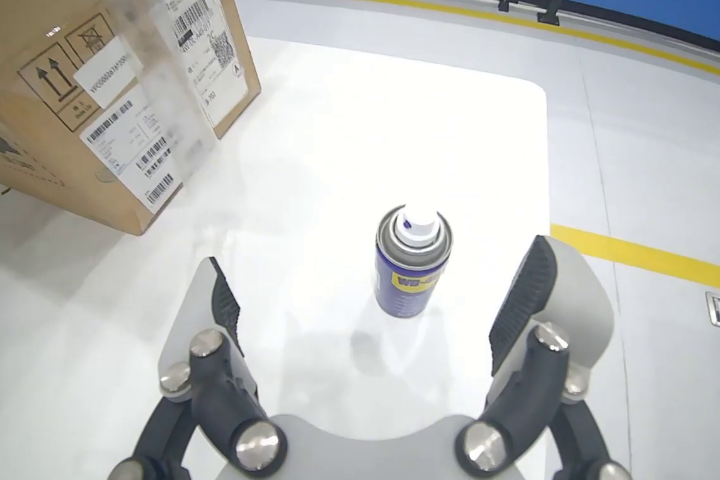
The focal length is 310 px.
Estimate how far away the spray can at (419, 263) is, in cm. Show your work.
Physical span ≈ 4.0 cm
Edge pixels: (375, 256), (444, 268)
Apparent span = √((444 - 375)² + (268 - 256)²) = 70 px
Depth = focal length × physical span / apparent span = 310 × 4.0 / 70 = 17.7 cm
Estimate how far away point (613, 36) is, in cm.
183.5
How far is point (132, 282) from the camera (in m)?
0.25
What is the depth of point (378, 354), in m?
0.23
